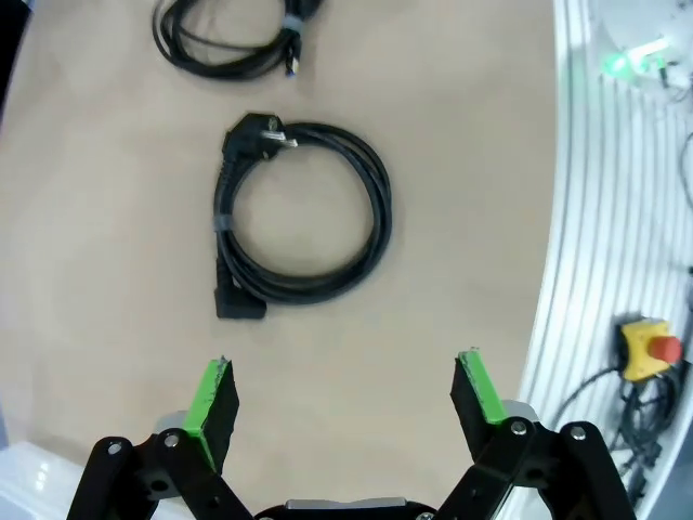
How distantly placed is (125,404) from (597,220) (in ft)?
2.060

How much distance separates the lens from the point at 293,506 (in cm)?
7.2

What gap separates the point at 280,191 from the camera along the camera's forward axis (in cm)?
31.8

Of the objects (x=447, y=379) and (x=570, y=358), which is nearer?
(x=447, y=379)

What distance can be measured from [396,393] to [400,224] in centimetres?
15.0

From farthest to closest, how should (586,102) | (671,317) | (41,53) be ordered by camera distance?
(671,317) > (586,102) > (41,53)

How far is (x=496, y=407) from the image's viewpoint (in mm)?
104

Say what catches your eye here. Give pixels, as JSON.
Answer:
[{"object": "plug-end cable", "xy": [374, 222]}, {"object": "slim cable", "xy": [233, 55]}]

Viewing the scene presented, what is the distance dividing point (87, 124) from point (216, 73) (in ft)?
0.473

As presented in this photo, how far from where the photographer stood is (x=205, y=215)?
319 millimetres

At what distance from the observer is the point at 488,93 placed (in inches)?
12.35

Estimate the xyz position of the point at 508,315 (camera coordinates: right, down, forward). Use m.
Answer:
(0.148, 0.045, 0.334)

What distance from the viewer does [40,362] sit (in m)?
0.330

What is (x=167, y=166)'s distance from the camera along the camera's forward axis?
12.34 inches

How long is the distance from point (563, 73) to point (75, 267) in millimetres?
651

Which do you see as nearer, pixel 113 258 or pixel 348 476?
pixel 113 258

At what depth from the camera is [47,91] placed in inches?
11.78

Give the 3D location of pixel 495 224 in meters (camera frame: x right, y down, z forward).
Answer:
(0.131, -0.036, 0.326)
